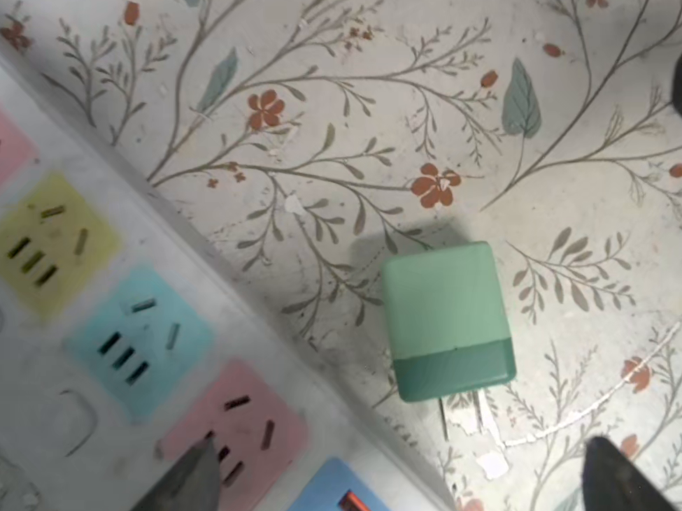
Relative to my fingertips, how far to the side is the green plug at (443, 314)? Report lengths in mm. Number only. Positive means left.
-16

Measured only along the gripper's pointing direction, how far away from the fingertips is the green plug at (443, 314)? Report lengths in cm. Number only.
6.4

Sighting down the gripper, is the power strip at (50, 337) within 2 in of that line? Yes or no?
no

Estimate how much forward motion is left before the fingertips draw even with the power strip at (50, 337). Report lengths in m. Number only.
0.053

